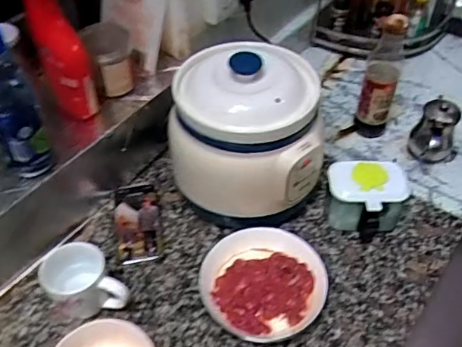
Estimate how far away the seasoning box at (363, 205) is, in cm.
75.9
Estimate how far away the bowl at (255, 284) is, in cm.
69.8
